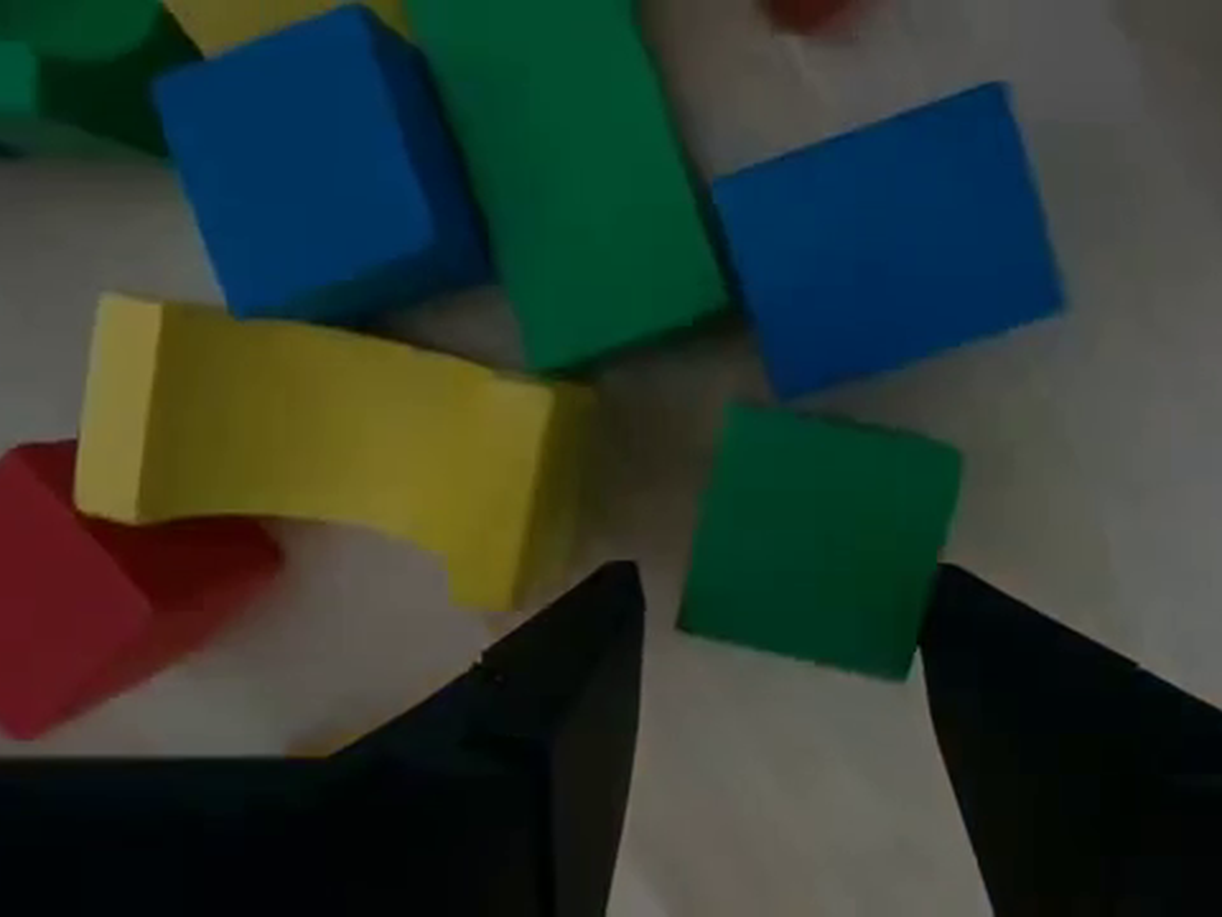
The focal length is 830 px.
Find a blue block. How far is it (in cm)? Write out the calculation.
Pixel: (887, 233)
Endpoints: (742, 294), (1036, 193)
Size in the image = sqrt((1036 - 742)^2 + (294 - 193)^2) = 311 px
Real size: about 3.3 cm
Depth = focal length * real size / size in the image = 830 * 3.3 / 311 = 8.8 cm
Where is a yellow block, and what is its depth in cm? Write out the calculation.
Pixel: (253, 419)
Endpoints: (313, 519), (357, 333)
Size in the image = sqrt((357 - 313)^2 + (519 - 333)^2) = 191 px
Real size: about 2.7 cm
Depth = focal length * real size / size in the image = 830 * 2.7 / 191 = 11.7 cm
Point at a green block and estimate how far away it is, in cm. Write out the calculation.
Pixel: (831, 497)
Endpoints: (703, 511), (936, 565)
Size in the image = sqrt((936 - 703)^2 + (565 - 511)^2) = 239 px
Real size: about 2.5 cm
Depth = focal length * real size / size in the image = 830 * 2.5 / 239 = 8.7 cm
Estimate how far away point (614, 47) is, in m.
0.11
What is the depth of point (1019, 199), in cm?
8.8
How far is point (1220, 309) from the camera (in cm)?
11.5
